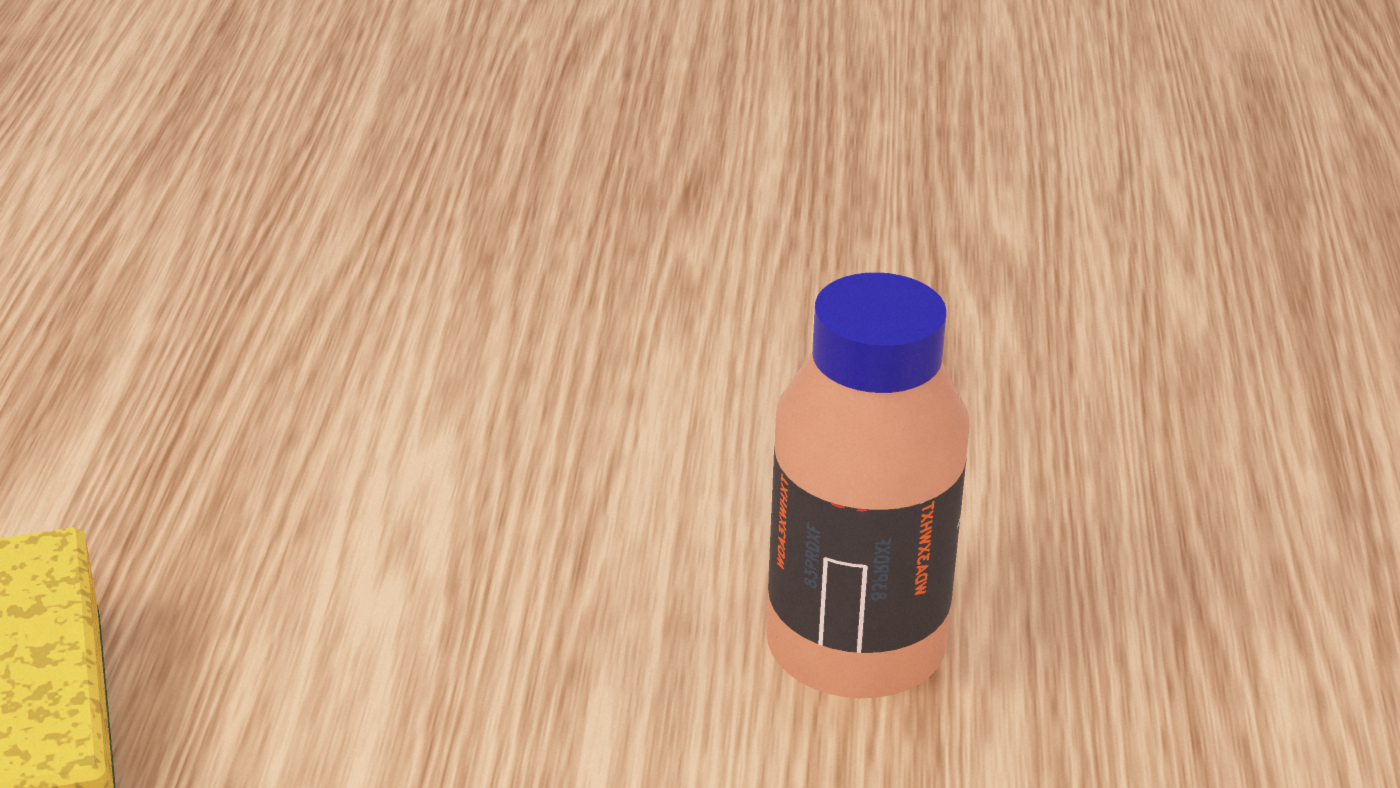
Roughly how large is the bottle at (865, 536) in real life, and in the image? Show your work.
Physical size ≈ 10.6 cm
Edges: (857, 697), (880, 272)
Apparent size = √((880 − 857)² + (697 − 272)²) = 426 px
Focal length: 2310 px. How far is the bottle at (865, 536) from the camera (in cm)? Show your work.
Depth = focal length × physical size / apparent size = 2310 × 10.6 / 426 = 57.5 cm
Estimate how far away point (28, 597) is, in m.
0.546
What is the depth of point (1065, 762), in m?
0.549
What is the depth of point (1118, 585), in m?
0.602
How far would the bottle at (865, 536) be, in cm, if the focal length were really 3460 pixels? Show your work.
Depth = focal length × physical size / apparent size = 3460 × 10.6 / 426 = 86.1 cm
